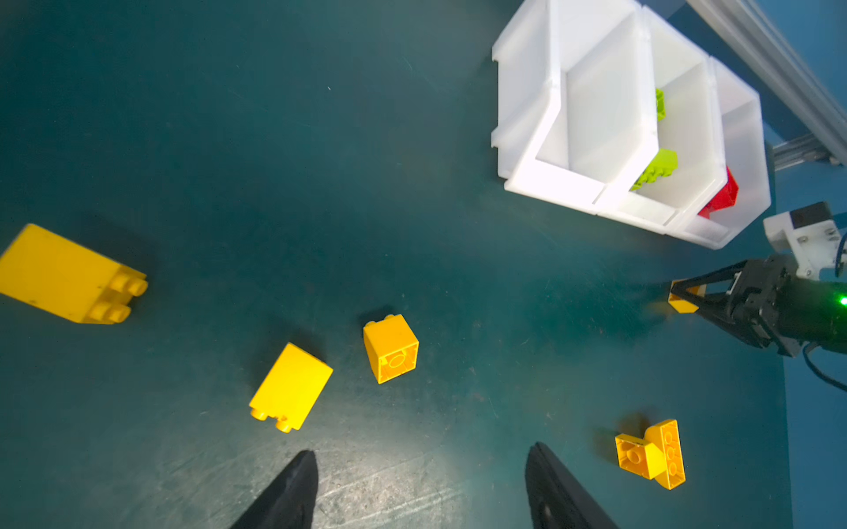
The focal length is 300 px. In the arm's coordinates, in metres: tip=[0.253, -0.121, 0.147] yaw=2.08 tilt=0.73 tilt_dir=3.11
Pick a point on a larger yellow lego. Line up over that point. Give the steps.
Larger yellow lego: pixel (68, 274)
Spot straight below the gripper: (343, 373)
Offset right in the picture ≈ -0.137 m
Offset up in the picture ≈ 0.058 m
Picture right, in the arm's axes = (cos(yaw), sin(yaw)) = (cos(2.08), sin(2.08)) = (-0.487, 0.873)
Picture up, in the arm's axes = (-sin(yaw), cos(yaw)) = (-0.873, -0.487)
Move = offset right · picture right + offset up · picture up = -0.137 · (-0.487, 0.873) + 0.058 · (-0.873, -0.487) = (0.016, -0.148) m
New position = tip + move = (0.253, -0.121) + (0.016, -0.148) = (0.269, -0.269) m
Length of the move = √(0.016² + (-0.148)²) = 0.149 m
Lined up before the move (within 0.02 m)? 0.149 ≥ 0.02, so no
